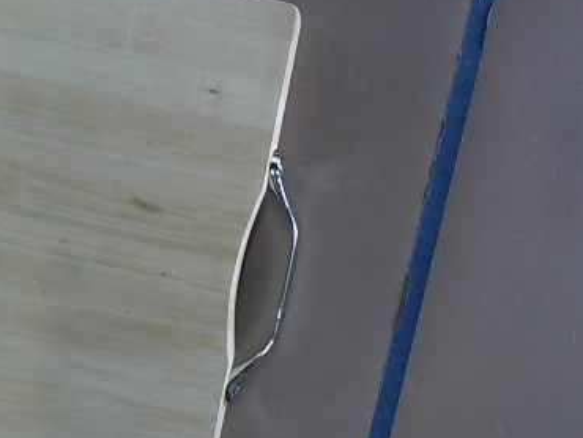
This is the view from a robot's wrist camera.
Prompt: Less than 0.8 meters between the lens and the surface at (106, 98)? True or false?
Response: True

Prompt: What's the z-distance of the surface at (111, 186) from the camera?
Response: 0.336 meters

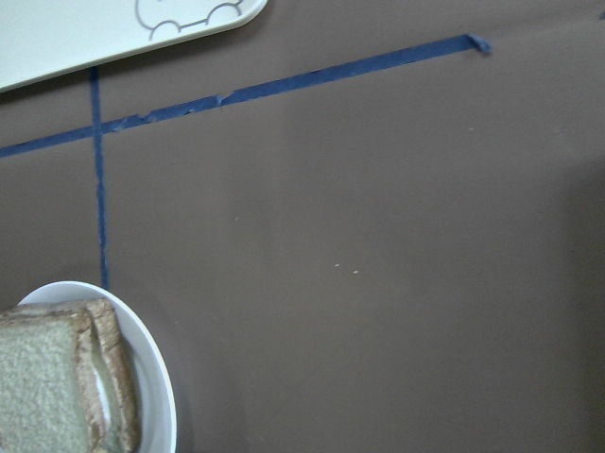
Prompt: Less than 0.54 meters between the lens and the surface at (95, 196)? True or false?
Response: True

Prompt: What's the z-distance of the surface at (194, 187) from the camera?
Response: 0.347 meters

